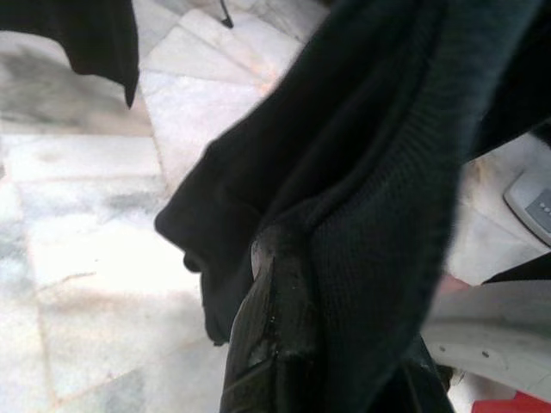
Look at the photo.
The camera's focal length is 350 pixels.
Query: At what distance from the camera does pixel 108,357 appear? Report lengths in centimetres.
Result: 61.3 cm
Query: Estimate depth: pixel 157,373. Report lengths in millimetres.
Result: 623 mm
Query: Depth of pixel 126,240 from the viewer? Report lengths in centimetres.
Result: 71.7 cm
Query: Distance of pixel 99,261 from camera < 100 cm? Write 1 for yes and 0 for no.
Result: 1
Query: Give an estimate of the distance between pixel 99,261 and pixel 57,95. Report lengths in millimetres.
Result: 454 mm
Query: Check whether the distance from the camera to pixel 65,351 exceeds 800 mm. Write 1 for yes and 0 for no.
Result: 0
